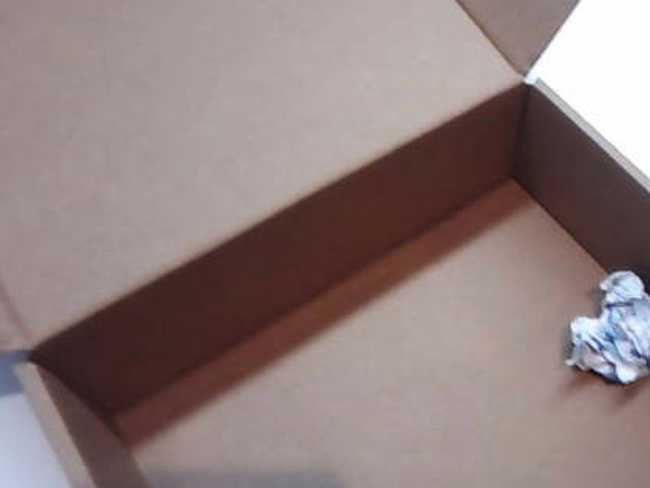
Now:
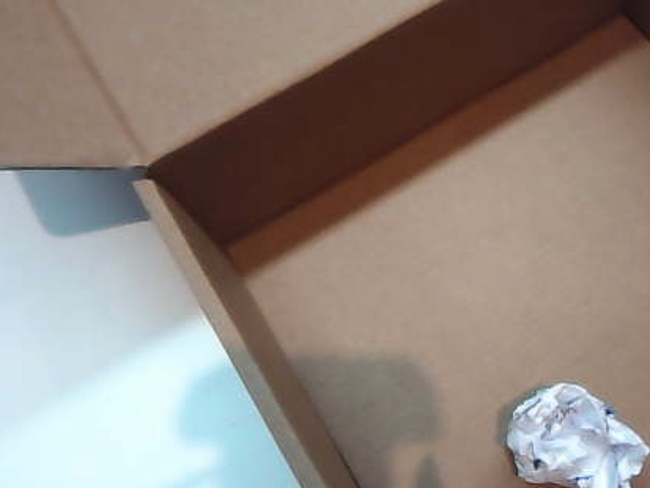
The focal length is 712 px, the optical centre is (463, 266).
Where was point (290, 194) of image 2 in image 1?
[185, 360]
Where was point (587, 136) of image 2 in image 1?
[482, 292]
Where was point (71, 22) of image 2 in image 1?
out of view
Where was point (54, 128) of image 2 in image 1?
out of view
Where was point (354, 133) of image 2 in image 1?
[253, 298]
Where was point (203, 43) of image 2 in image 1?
[98, 222]
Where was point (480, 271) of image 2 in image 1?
[381, 432]
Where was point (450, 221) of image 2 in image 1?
[351, 381]
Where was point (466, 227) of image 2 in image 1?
[366, 387]
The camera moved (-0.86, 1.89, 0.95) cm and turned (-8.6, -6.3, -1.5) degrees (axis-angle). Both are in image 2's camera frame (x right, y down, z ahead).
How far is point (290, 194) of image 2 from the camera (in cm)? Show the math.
In image 1: (185, 360)
Lens distortion: small
Without the rotation = (185, 360) rotated by (8.6, 6.3, 1.5) degrees = (273, 245)
Parallax in y = 245 - 194 = 51 px
Pixels from centre = 245 - 266 = -21 px
Depth = (focal length · move down - pixels from centre · move ahead) / parallax = (712 · 1.89 - (-21) · 0.95) / 51 = (1345.68 - (-19.95)) / 51 = 1365.63 / 51 = 26.8 cm
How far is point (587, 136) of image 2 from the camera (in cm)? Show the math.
In image 1: (482, 292)
Lens distortion: small
Without the rotation = (482, 292) rotated by (8.6, 6.3, 1.5) degrees = (562, 186)
Parallax in y = 186 - 136 = 50 px
Pixels from centre = 186 - 266 = -80 px
Depth = (focal length · move down - pixels from centre · move ahead) / parallax = (712 · 1.89 - (-80) · 0.95) / 50 = (1345.68 - (-76)) / 50 = 1421.68 / 50 = 28.4 cm
